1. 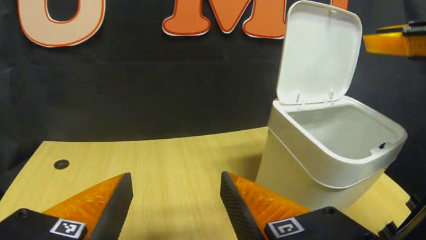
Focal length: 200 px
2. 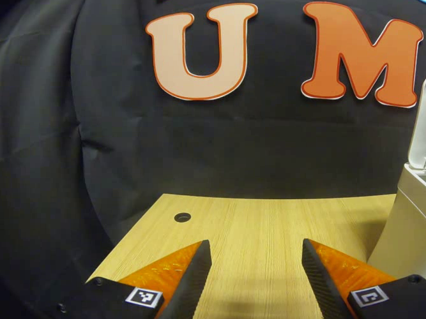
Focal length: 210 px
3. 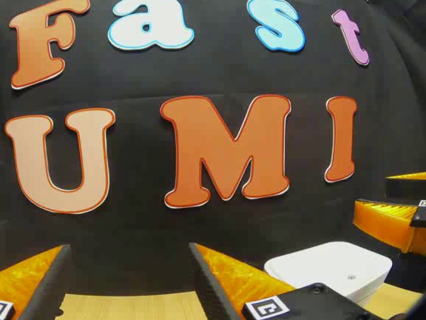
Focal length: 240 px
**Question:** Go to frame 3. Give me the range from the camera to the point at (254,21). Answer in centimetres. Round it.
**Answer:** About 59 centimetres.

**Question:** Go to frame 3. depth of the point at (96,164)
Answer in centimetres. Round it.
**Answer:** About 49 centimetres.

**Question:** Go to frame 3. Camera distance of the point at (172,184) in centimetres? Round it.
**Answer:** About 54 centimetres.

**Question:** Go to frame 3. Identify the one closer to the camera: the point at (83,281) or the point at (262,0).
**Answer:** The point at (83,281).

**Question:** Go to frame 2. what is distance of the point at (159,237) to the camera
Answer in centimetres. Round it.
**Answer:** About 51 centimetres.

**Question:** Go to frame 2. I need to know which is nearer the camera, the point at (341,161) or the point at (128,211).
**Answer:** The point at (341,161).

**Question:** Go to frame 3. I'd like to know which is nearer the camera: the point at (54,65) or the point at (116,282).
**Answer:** The point at (54,65).

